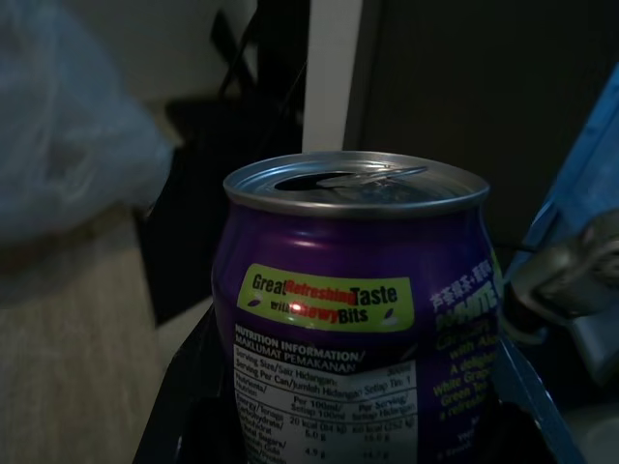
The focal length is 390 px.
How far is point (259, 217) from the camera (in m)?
0.060
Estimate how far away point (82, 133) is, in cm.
23.1
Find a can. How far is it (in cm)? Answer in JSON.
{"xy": [358, 290], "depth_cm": 5.5}
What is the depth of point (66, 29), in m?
0.219
